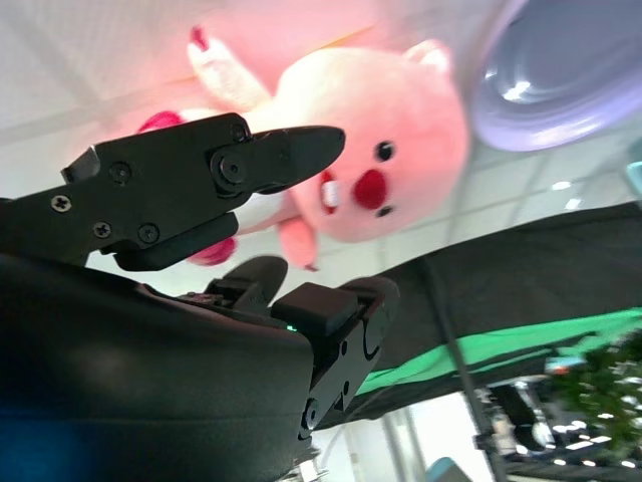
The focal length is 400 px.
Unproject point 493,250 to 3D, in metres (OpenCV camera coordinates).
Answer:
(0.369, 0.014, 0.860)

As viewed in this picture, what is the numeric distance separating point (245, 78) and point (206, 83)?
0.071ft

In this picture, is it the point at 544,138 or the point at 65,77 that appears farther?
the point at 544,138

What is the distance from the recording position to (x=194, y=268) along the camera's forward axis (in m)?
0.419

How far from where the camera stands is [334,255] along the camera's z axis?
49.5 centimetres

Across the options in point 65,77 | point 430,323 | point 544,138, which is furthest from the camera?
point 430,323

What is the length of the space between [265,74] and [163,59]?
0.058 meters

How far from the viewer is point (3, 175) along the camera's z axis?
25.2 centimetres

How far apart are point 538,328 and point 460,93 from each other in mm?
716

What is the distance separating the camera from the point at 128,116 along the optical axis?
0.787 feet

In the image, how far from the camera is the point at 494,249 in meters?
0.860

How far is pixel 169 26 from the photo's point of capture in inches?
7.89

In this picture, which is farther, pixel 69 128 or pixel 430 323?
pixel 430 323

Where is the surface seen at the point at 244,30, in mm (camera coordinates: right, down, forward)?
(-43, -116, 213)

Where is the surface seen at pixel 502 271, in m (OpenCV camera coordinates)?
(0.381, 0.059, 0.843)

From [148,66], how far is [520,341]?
0.949 metres

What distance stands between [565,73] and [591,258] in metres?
0.697

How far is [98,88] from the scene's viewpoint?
0.219 metres

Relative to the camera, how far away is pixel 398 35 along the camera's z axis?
24.1 centimetres

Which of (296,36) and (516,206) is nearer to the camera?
(296,36)

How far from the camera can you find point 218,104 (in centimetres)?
24.9

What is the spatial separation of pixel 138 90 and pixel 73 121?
1.75 inches

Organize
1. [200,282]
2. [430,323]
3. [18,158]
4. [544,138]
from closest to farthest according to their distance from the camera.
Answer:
1. [18,158]
2. [544,138]
3. [200,282]
4. [430,323]
